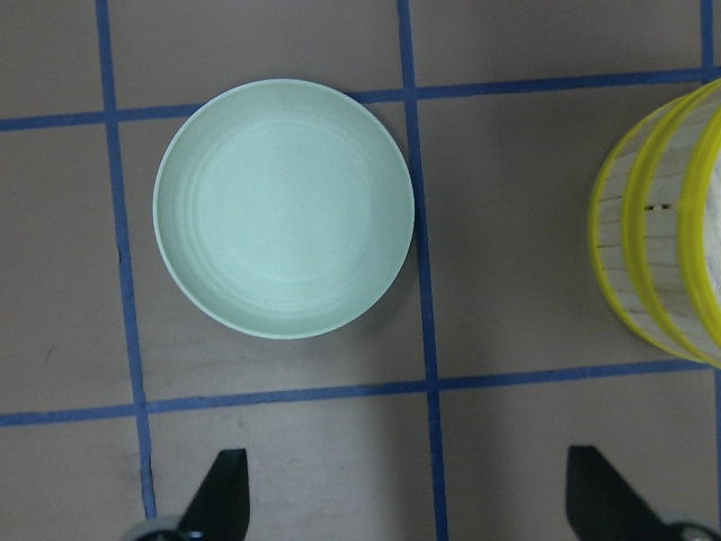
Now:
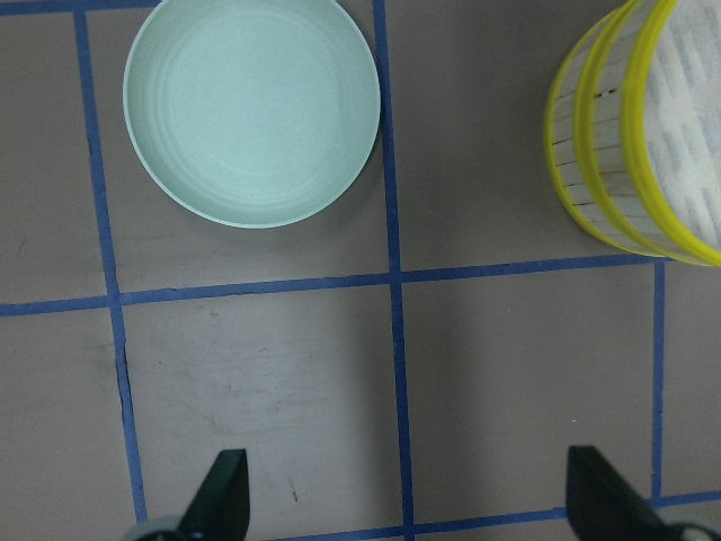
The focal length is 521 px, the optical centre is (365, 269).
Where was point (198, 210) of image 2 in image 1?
[227, 320]
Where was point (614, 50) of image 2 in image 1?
[665, 160]
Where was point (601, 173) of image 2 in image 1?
[655, 288]
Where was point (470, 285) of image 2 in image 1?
[512, 393]
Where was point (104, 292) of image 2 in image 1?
[130, 400]
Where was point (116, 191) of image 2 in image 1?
[145, 298]
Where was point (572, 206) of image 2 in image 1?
[622, 311]
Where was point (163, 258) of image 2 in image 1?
[191, 366]
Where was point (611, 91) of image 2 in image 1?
[664, 207]
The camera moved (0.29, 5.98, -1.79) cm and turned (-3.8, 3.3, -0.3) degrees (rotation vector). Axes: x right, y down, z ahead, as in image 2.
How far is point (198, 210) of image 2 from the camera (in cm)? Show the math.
Match in image 1: (227, 320)
Lens distortion: small
Without the rotation = (227, 320) rotated by (3.8, -3.3, 0.3) degrees = (195, 285)
Disparity in y = 285 - 210 = 75 px
Pixels from centre = 285 - 269 = 16 px
Depth = (focal length · move down - pixels from centre · move ahead) / disparity = (521 · 5.98 - 16 · (-1.79)) / 75 = (3115.58 - (-28.64)) / 75 = 3144.22 / 75 = 41.9 cm
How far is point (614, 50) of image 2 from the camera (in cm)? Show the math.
Match in image 1: (665, 160)
Lens distortion: small
Without the rotation = (665, 160) rotated by (3.8, -3.3, 0.3) degrees = (631, 129)
Disparity in y = 129 - 50 = 79 px
Pixels from centre = 129 - 269 = -140 px
Depth = (focal length · move down - pixels from centre · move ahead) / disparity = (521 · 5.98 - (-140) · (-1.79)) / 79 = (3115.58 - 250.6) / 79 = 2864.98 / 79 = 36.3 cm
